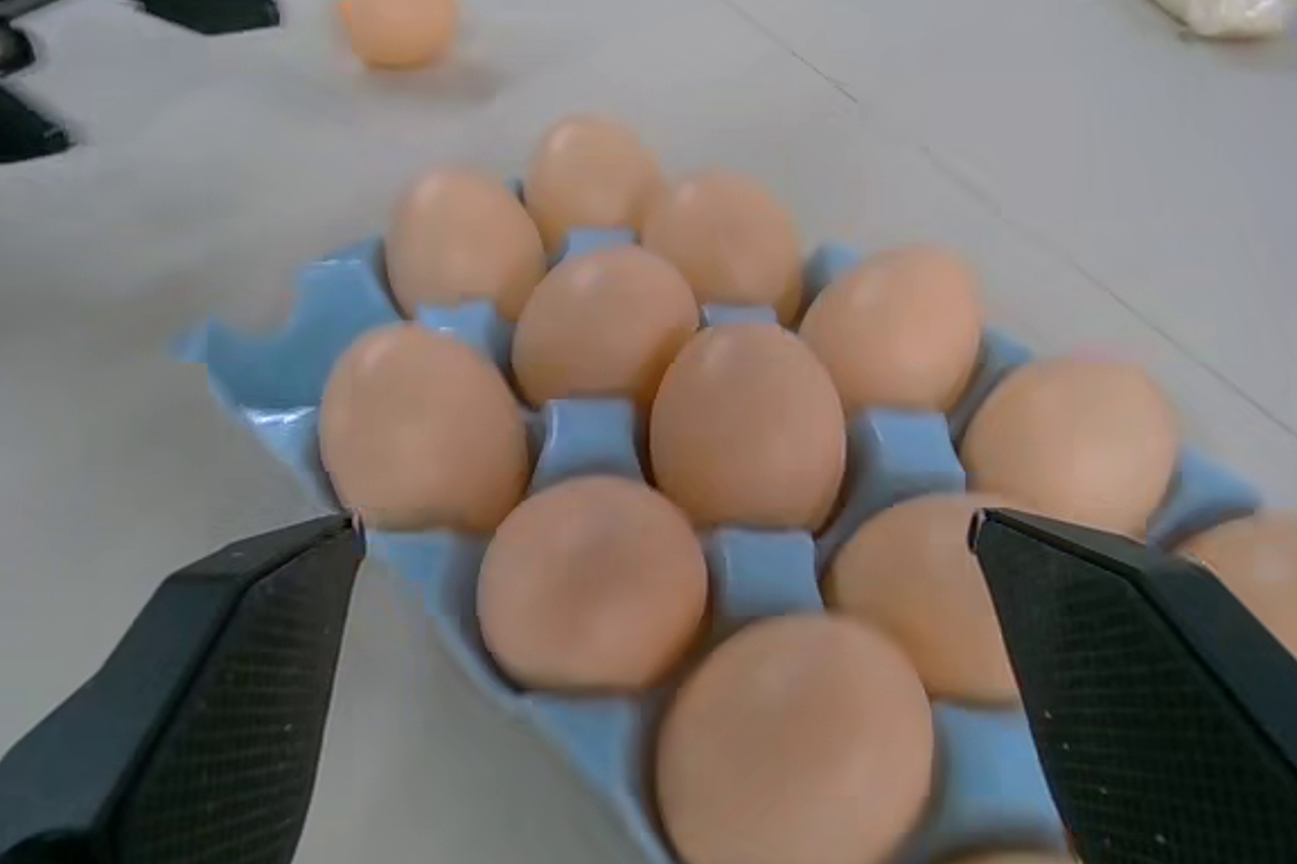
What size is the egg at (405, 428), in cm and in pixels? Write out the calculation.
Actual size ≈ 4.3 cm
Edges: (319, 428), (524, 428)
Size in pixels = 524 - 319 = 205 px
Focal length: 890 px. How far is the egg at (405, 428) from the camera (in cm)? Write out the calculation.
Distance = focal length × actual size / size in pixels = 890 × 4.3 / 205 = 18.7 cm
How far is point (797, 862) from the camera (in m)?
0.134
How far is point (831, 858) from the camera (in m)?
0.134
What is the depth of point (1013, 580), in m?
0.094
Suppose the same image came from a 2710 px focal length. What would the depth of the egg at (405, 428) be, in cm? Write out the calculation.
Distance = focal length × actual size / size in pixels = 2710 × 4.3 / 205 = 56.8 cm
